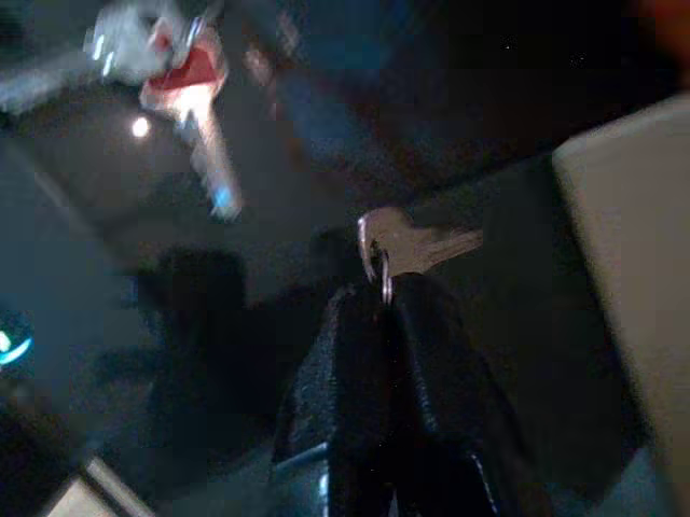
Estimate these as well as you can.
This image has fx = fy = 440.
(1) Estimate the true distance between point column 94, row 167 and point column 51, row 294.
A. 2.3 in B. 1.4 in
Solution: B
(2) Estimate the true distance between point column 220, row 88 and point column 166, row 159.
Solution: 0.9 in
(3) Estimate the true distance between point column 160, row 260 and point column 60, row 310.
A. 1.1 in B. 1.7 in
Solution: A
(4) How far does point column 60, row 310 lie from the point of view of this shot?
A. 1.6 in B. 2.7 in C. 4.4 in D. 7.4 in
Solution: C
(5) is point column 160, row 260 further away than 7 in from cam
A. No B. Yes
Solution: A
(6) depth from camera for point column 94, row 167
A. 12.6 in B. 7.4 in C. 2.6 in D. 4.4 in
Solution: D
